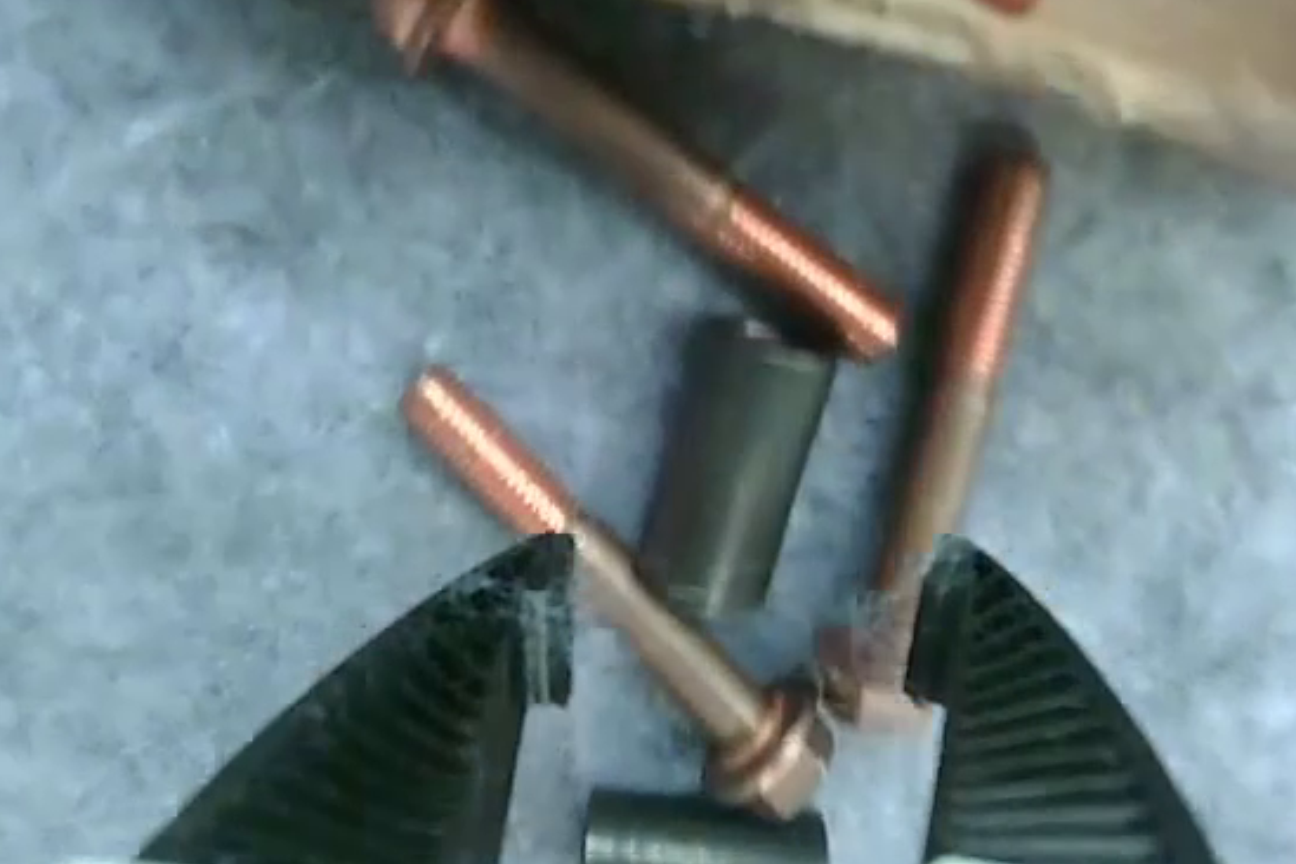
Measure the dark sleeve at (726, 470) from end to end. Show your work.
Physical size ≈ 3.8 cm
Edges: (681, 614), (771, 328)
Size in pixels = √((771 − 681)² + (614 − 328)²) = 300 px
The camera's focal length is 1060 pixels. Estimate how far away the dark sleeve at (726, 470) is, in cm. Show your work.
Depth = focal length × physical size ÷ size in pixels = 1060 × 3.8 ÷ 300 = 13.4 cm
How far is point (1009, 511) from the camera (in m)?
0.146
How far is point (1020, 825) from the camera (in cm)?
8.3
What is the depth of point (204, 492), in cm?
14.7
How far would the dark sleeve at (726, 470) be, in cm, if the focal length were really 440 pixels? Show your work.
Depth = focal length × physical size ÷ size in pixels = 440 × 3.8 ÷ 300 = 5.6 cm
